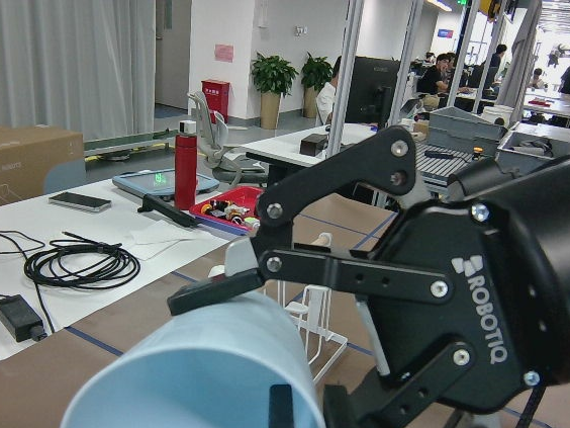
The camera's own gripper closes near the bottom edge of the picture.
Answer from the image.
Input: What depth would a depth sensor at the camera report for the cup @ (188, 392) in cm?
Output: 20.1 cm
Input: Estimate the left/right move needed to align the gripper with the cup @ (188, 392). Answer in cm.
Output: 5.2 cm left
